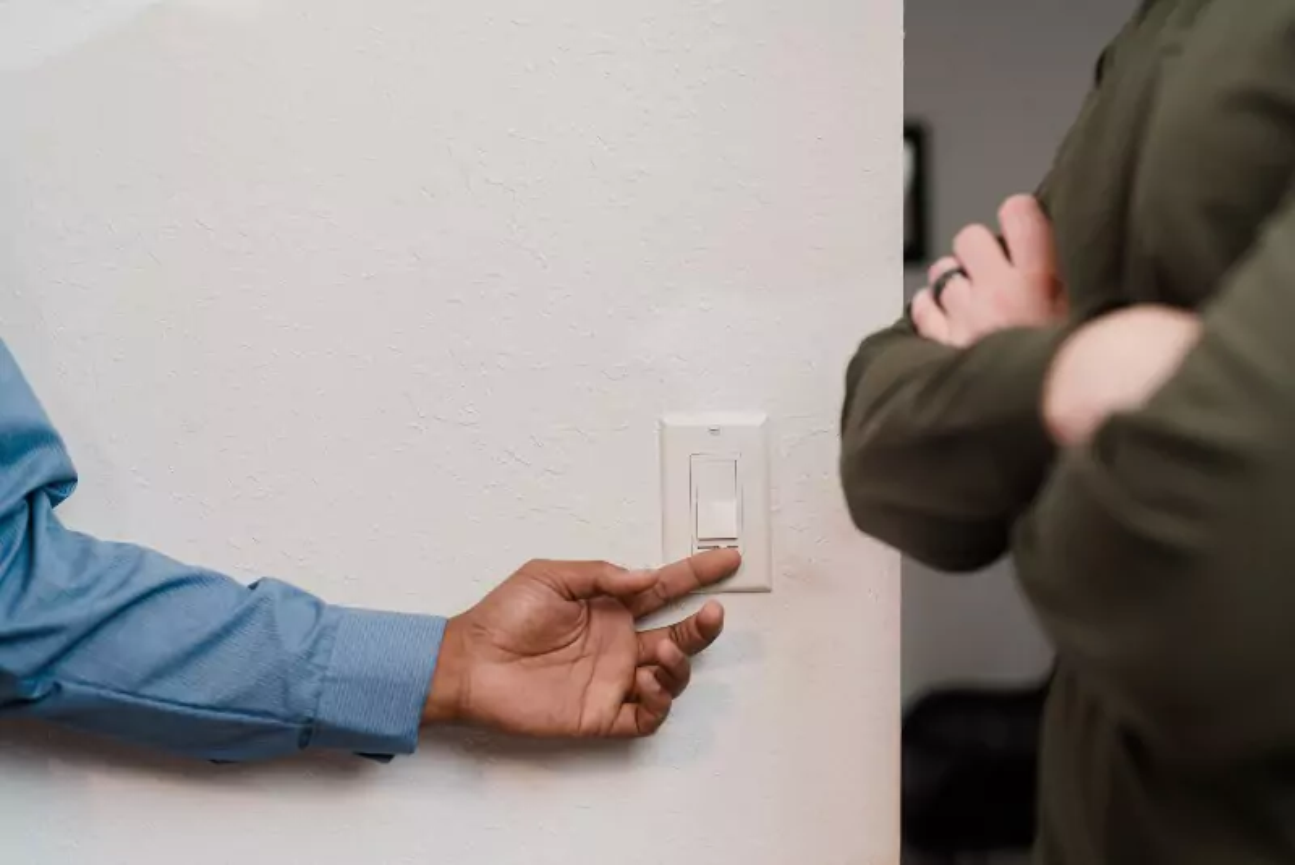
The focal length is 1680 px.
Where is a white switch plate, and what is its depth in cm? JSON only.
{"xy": [750, 490], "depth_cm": 113.9}
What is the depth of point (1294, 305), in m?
0.689
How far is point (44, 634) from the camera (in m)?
1.059
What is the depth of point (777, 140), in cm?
111.6
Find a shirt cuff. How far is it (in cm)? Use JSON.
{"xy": [377, 681], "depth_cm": 110.2}
